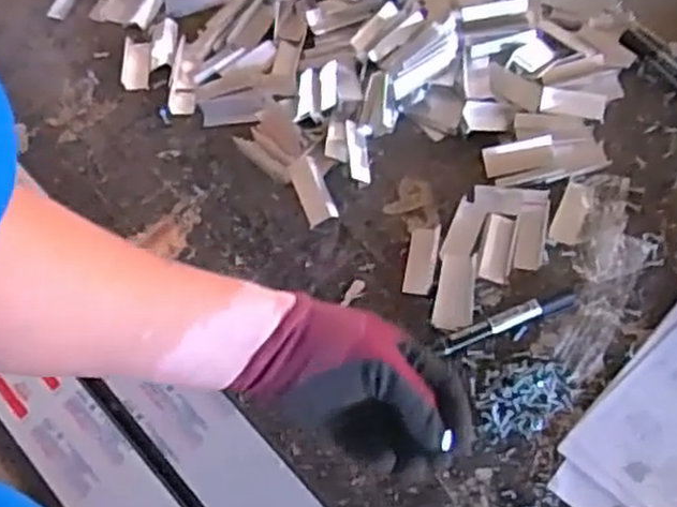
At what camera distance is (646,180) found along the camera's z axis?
77.1 centimetres

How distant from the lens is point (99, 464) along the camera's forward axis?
676 mm

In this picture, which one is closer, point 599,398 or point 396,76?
point 599,398

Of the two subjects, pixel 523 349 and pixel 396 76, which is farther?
pixel 396 76

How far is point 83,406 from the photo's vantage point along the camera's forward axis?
69.2cm

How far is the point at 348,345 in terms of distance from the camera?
1.668 ft

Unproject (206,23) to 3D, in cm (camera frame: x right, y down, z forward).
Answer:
(-15.5, -27.1, 92.5)

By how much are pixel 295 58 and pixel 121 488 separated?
488 mm

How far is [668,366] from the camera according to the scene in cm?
68.1

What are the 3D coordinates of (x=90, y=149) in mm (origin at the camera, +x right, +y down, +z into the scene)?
(-272, -114, 865)

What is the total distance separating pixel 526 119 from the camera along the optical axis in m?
0.800

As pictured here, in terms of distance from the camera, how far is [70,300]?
44.3 centimetres

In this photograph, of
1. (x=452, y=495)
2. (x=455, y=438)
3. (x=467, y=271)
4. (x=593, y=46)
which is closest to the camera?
(x=455, y=438)

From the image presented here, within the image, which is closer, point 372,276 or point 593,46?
point 372,276

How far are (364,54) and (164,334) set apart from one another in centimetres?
48.3

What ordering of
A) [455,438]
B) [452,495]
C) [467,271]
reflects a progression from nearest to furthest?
1. [455,438]
2. [452,495]
3. [467,271]

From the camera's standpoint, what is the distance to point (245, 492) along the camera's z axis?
2.127 feet

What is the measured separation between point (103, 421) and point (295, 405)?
24.3 centimetres

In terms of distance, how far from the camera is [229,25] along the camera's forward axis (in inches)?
35.95

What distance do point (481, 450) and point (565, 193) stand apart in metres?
0.267

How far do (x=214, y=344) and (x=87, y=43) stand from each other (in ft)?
1.960

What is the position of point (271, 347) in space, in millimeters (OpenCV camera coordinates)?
(-42, 60, 494)

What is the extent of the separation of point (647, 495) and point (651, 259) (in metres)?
0.218
